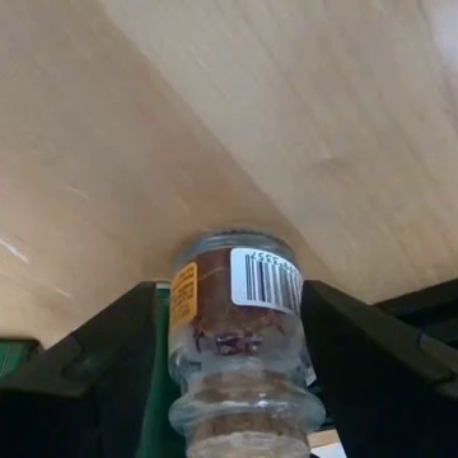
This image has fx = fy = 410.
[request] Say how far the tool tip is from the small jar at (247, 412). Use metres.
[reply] Something like 0.029 m.
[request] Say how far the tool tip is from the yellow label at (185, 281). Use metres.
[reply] Something like 0.014 m.
